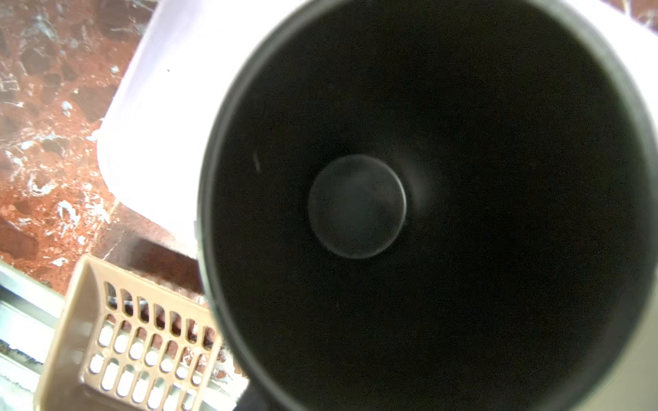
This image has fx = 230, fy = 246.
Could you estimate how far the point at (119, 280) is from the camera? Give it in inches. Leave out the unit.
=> 5.1
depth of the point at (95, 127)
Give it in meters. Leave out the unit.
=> 0.148
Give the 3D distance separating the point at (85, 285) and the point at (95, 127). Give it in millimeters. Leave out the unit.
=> 91
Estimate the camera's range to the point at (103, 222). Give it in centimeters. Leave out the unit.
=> 14.9
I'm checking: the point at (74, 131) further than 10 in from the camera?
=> no
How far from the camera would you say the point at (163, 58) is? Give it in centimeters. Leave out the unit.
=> 14.2
